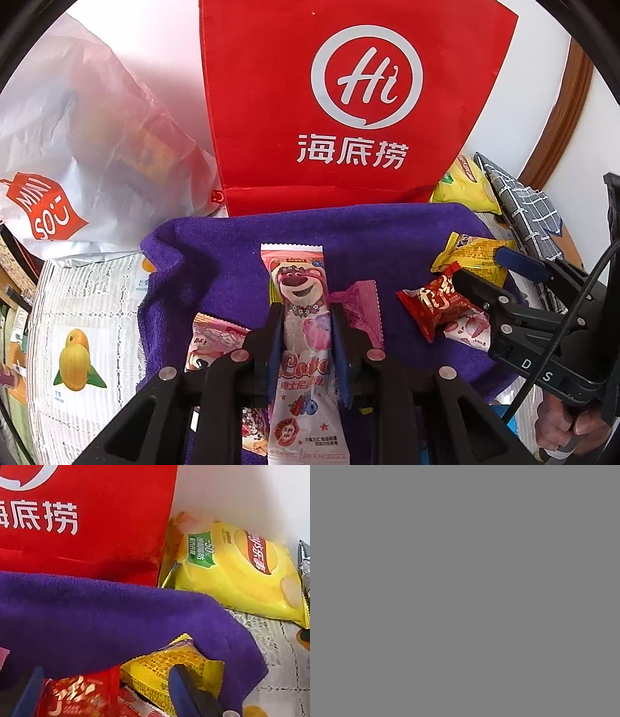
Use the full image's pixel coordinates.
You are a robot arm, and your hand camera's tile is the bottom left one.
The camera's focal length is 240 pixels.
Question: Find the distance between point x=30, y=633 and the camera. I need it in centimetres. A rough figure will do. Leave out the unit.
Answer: 19

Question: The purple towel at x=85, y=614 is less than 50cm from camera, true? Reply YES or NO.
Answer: YES.

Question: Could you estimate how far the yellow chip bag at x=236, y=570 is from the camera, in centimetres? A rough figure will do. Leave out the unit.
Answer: 23

